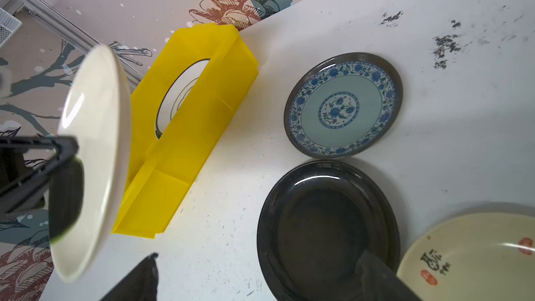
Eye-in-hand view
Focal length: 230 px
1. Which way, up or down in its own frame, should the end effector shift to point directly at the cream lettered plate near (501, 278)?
down
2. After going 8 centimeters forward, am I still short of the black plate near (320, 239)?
yes
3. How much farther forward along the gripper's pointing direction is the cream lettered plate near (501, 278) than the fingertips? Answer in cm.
about 4.8 centimeters
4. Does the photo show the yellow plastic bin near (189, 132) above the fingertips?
yes
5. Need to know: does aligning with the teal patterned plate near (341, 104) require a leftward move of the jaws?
no
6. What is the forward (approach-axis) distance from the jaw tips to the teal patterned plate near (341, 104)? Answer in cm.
about 23.5 centimeters
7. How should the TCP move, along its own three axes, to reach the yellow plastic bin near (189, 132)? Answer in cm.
11.8 centimeters left, then 7.5 centimeters down, then 27.6 centimeters forward
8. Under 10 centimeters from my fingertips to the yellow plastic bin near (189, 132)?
no
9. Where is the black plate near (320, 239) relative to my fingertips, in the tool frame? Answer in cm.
6.4 centimeters right, then 11.7 centimeters down, then 11.5 centimeters forward
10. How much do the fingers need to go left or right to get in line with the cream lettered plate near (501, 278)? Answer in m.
0.179 meters right
